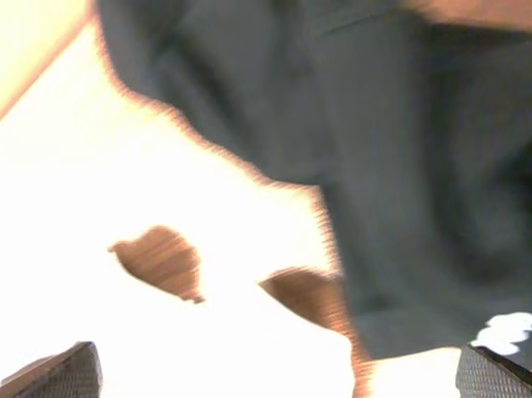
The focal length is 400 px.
- How much higher or lower than the tool line is the black garment near (482, 140), as seen by the wrist camera (mm)? Answer in a sentence.
- In the gripper's frame, the black garment near (482, 140) sits relative to its pointing line, up or down, at 43 mm up.
- sideways move needed to align with the black garment near (482, 140) (mm)? Answer in a sentence.
- The lateral offset of the black garment near (482, 140) from the gripper fingertips is 59 mm to the right.
